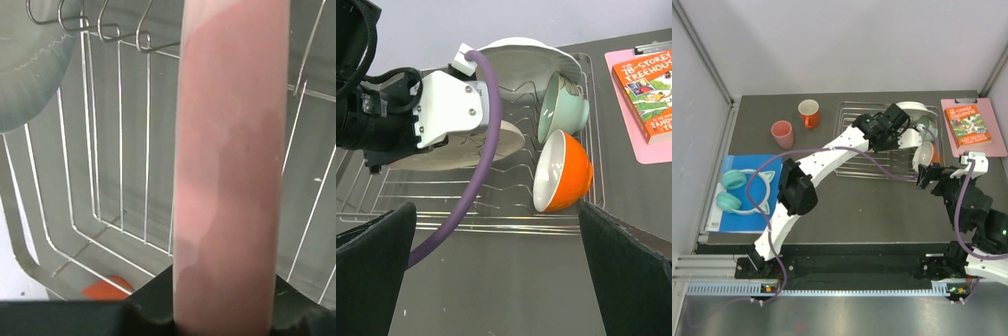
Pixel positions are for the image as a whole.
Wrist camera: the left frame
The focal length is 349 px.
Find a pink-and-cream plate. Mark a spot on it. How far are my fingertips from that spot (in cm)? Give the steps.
Where the fingertips would meet: pixel (220, 242), depth ≈ 14.9 cm
Pink-and-cream plate: pixel (227, 153), depth ≈ 5.9 cm
Forward = object depth - fingertip depth = 5.9 - 14.9 = -9.0 cm
Right of the fingertips ≈ 0.1 cm
Down from the fingertips ≈ -2.6 cm
Total distance = sqrt(forward^2 + right^2 + down^2) = sqrt((-9.0)^2 + 0.1^2 + (-2.6)^2) = 9.4 cm
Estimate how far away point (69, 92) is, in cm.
35.3
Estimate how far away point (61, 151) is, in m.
0.402
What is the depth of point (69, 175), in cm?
41.4
